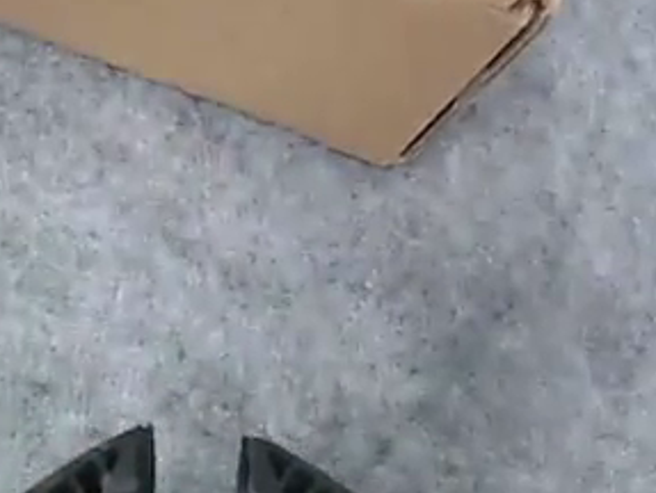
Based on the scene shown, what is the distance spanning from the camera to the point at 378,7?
5.92 inches

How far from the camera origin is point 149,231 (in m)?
0.175

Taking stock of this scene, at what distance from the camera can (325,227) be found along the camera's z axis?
0.185 m

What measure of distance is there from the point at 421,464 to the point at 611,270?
0.055 meters

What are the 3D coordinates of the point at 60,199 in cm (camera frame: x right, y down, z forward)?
(-4.5, -0.8, 17.2)

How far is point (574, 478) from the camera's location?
183 millimetres

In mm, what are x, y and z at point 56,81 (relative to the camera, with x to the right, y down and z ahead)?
(-47, -29, 179)

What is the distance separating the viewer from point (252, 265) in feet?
0.584

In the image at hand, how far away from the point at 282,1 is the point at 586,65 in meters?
0.084

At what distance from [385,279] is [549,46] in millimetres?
64

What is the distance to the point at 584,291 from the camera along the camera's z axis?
0.643ft

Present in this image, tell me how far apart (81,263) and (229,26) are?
0.046 m

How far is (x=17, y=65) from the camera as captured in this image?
0.582ft

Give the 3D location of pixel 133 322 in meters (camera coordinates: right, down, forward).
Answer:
(-0.032, 0.013, 0.169)

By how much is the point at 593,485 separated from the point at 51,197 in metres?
0.107

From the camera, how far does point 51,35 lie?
0.580 feet

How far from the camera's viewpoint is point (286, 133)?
18.9 centimetres
